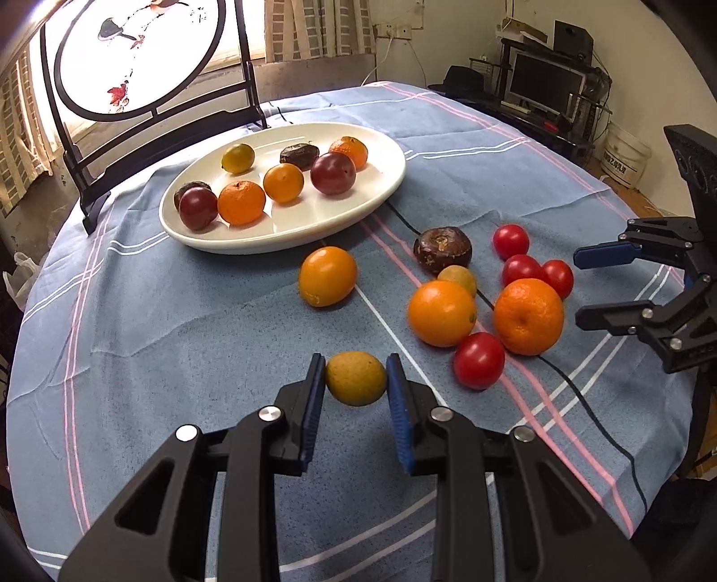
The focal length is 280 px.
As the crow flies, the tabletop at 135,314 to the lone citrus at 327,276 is 166 mm.
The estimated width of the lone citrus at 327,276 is 38 mm.
